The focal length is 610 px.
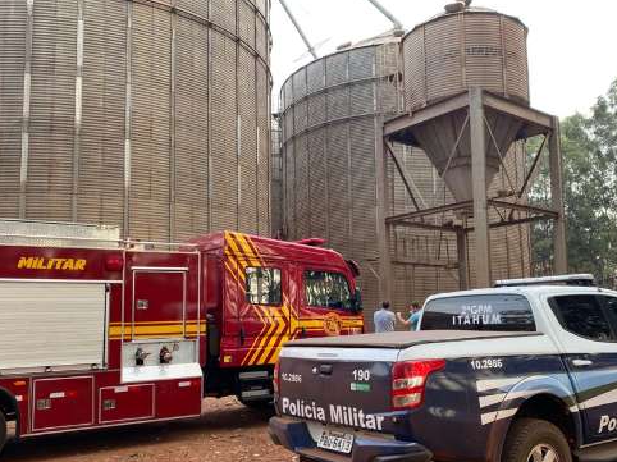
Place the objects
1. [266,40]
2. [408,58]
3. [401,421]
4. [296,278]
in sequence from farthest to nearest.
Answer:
1. [266,40]
2. [408,58]
3. [296,278]
4. [401,421]

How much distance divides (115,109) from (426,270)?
503 inches

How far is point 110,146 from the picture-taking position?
57.8 ft

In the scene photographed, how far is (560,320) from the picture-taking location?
17.4 feet

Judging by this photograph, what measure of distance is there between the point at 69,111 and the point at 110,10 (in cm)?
327

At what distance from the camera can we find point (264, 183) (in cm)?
2234

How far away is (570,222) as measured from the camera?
49399 mm

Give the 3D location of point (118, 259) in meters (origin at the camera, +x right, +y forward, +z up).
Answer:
(-2.66, 8.70, -0.40)

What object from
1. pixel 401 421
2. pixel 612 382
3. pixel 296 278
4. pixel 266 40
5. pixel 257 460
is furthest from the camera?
pixel 266 40

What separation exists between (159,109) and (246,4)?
5937mm

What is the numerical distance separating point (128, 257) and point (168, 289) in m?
0.75

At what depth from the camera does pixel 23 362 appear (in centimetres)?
784

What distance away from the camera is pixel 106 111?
1772 cm

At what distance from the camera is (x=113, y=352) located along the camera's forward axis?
27.8ft

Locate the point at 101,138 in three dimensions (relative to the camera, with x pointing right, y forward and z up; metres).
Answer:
(-5.79, 17.58, 2.57)

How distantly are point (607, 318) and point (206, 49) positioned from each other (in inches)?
659

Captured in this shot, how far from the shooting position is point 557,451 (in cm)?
472

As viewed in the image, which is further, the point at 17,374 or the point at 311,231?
the point at 311,231

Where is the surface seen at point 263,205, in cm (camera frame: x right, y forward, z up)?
(-161, 2198, 91)

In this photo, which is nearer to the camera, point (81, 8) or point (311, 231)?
point (81, 8)

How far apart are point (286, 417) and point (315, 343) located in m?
0.73

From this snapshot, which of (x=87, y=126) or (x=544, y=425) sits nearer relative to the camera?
(x=544, y=425)

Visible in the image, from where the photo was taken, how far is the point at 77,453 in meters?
8.32
